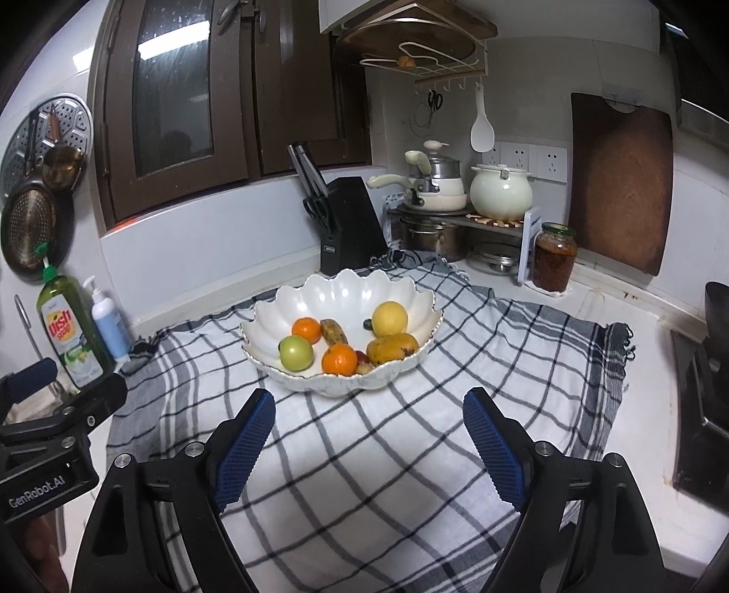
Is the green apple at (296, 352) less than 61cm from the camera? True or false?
true
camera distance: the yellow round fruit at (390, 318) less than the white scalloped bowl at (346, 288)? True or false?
true
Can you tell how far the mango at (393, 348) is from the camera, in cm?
34.5cm
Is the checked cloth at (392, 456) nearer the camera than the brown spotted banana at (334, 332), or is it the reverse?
the checked cloth
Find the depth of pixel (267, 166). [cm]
60.4cm
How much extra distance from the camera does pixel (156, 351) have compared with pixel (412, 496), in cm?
21.9cm
